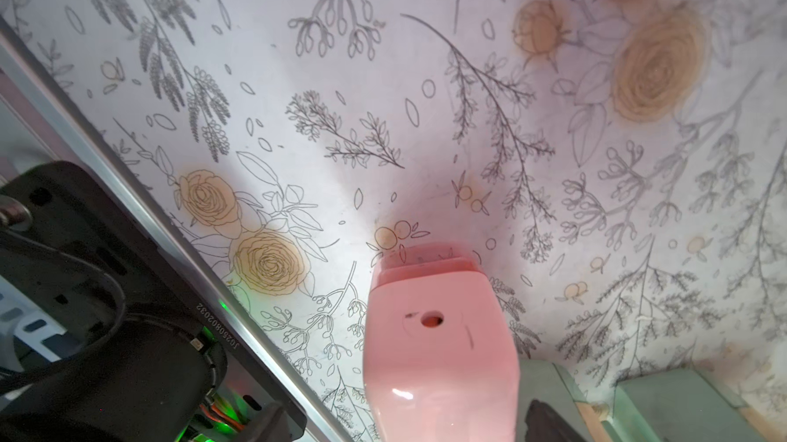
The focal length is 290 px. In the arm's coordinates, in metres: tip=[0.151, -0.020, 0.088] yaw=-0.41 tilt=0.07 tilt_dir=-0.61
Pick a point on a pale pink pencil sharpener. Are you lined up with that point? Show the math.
Pale pink pencil sharpener: pixel (438, 360)
Going straight down, the gripper lands at: (410, 405)
Gap right in the picture ≈ 0.010 m
Gap up in the picture ≈ 0.013 m
Picture right, in the arm's axes = (cos(yaw), sin(yaw)) = (cos(-0.41), sin(-0.41)) = (0.917, -0.399)
Picture up, in the arm's axes = (-sin(yaw), cos(yaw)) = (0.399, 0.917)
Move = gap right × picture right + gap up × picture up = 0.010 × (0.917, -0.399) + 0.013 × (0.399, 0.917) = (0.014, 0.008) m
New position = tip + move = (0.151, -0.020) + (0.014, 0.008) = (0.165, -0.012) m
Length of the move = √(0.014² + 0.008²) = 0.016 m
Lined up (within 0.02 m)? 0.016 < 0.02, so yes
